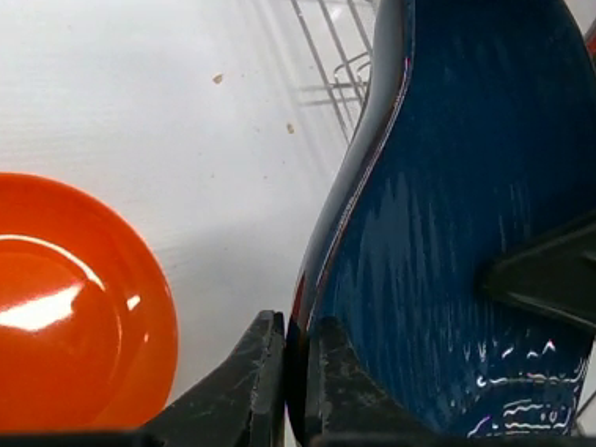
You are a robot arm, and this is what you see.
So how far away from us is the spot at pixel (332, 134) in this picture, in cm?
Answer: 49.8 centimetres.
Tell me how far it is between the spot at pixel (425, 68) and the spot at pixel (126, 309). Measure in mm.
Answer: 218 millimetres.
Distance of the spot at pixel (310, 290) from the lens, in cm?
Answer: 13.6 centimetres.
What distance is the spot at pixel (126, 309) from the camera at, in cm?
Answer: 32.1 centimetres.
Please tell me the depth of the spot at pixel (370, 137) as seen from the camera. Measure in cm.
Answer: 14.4 centimetres.
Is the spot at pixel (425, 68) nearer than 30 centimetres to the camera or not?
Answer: Yes.
